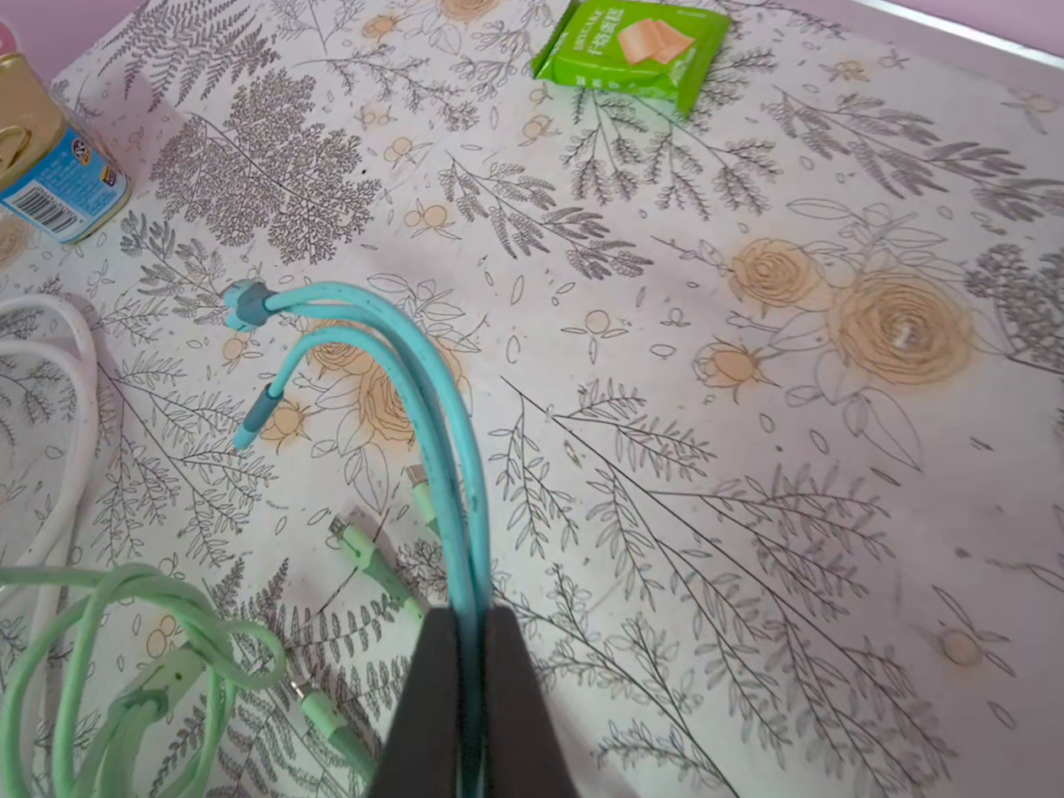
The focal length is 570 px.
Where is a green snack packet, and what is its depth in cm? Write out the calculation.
Location: (643, 49)
Edge pixels: (557, 26), (708, 67)
Apparent size = √((708 − 557)² + (67 − 26)²) = 156 px
Physical size ≈ 7.1 cm
Distance = focal length × physical size / apparent size = 570 × 7.1 / 156 = 25.9 cm
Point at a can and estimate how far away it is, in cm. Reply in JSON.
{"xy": [29, 158], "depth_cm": 27.7}
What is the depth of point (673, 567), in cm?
17.6
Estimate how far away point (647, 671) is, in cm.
16.6
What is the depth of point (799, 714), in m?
0.15
